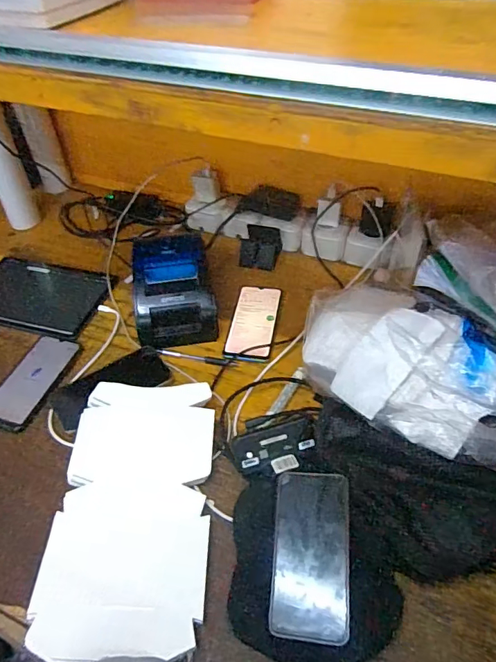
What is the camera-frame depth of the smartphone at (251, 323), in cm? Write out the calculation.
Edges: (258, 287), (243, 360)
Real size across the view: about 12.2 cm
Size in the image = sqrt((258 - 243)^2 + (360 - 287)^2) = 75 px
Focal length: about 470 px
Depth = focal length * real size / size in the image = 470 * 12.2 / 75 = 76.5 cm
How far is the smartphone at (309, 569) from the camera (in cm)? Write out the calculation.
Edges: (310, 473), (310, 643)
Real size across the view: about 17.8 cm
Size in the image = 643 - 473 = 170 px
Depth = focal length * real size / size in the image = 470 * 17.8 / 170 = 49.2 cm
